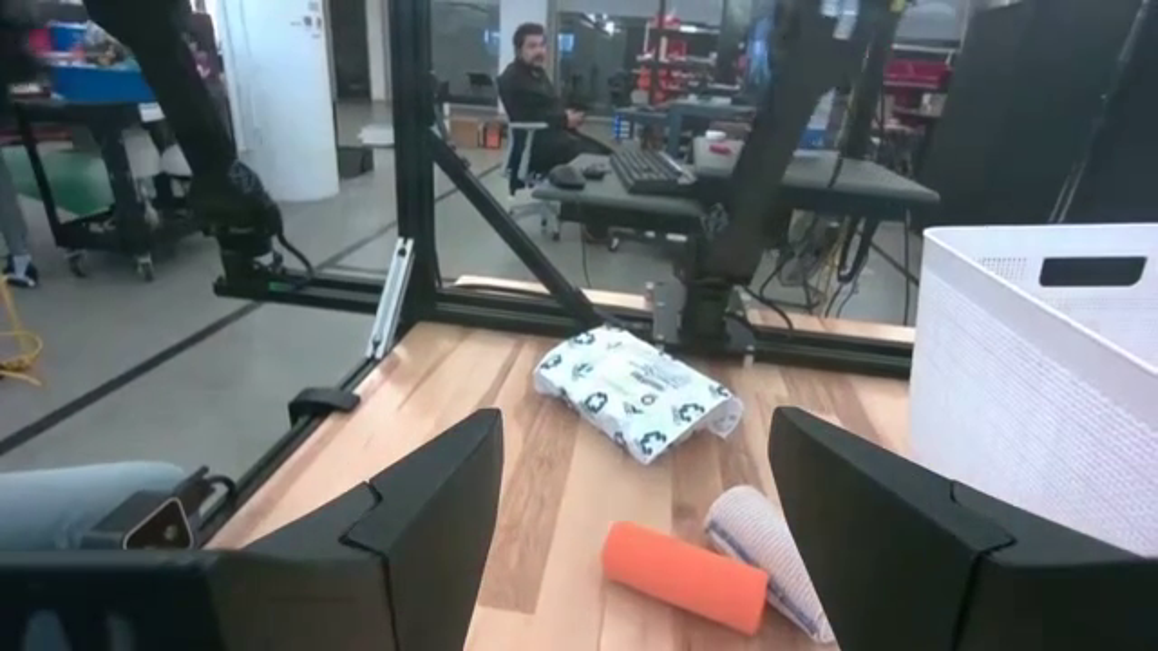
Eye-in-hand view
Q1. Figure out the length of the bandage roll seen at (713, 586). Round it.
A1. 4 inches

